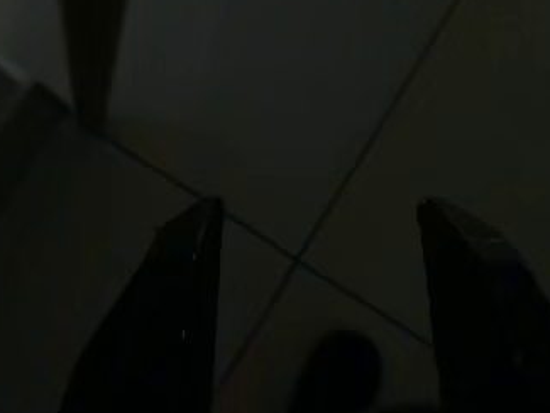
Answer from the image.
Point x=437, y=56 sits 67 cm from the camera.
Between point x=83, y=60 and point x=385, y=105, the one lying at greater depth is point x=385, y=105.
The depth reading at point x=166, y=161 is 65 cm.
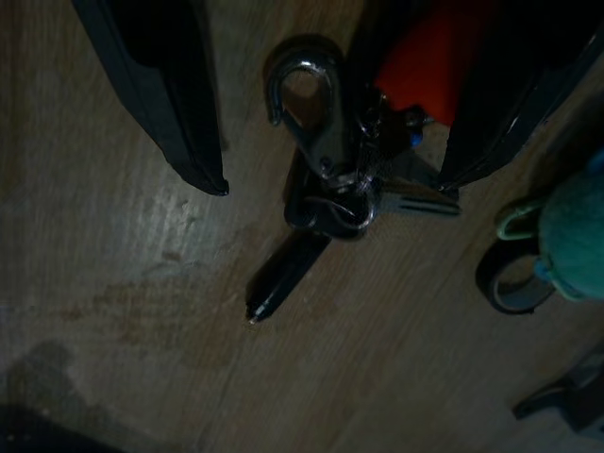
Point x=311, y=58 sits 11 cm from the camera.
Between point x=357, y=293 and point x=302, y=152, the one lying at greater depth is point x=357, y=293.
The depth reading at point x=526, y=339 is 27 cm.
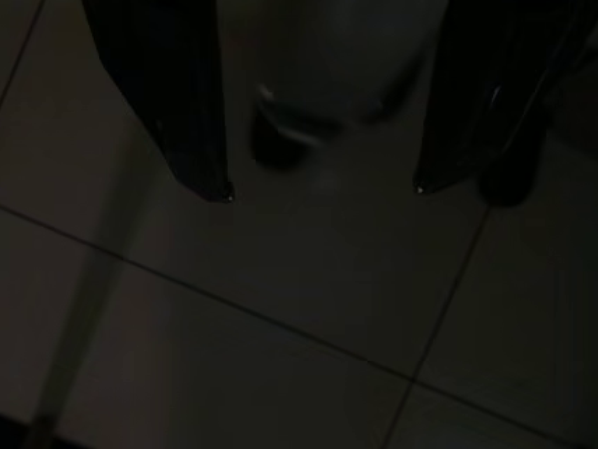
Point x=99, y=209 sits 66 cm from the camera.
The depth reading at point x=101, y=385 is 67 cm.
